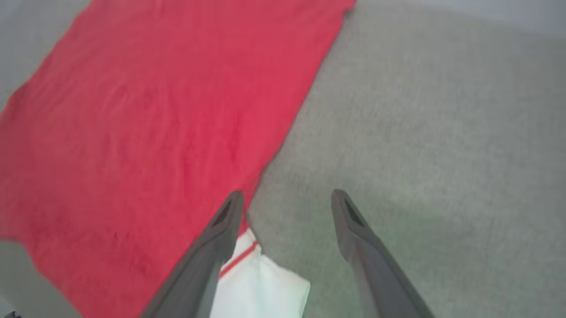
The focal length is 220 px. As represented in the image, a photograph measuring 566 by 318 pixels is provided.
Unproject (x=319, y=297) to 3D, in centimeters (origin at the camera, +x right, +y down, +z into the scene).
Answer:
(2.6, 9.9, 15.2)

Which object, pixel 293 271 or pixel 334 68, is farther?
pixel 334 68

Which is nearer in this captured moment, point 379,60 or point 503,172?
point 503,172

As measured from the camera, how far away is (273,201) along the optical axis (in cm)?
17.6

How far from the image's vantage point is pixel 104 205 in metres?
0.191

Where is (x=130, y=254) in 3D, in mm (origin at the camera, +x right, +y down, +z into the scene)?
(-124, 79, 174)

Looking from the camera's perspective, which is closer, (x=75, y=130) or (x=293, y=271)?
(x=293, y=271)

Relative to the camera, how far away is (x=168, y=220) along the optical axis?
0.180 meters

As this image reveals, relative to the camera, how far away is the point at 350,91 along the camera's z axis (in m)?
0.202

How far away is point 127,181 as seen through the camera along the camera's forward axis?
0.196 meters

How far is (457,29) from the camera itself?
8.80 inches

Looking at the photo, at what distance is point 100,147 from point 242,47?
175mm

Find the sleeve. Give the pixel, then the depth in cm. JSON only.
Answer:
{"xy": [265, 287], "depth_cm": 15.5}

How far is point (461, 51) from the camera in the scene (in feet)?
0.690

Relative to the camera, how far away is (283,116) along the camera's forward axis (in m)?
0.196

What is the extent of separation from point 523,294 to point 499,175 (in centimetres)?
8.3

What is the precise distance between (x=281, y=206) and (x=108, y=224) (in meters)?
0.151

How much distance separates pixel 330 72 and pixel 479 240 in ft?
0.590
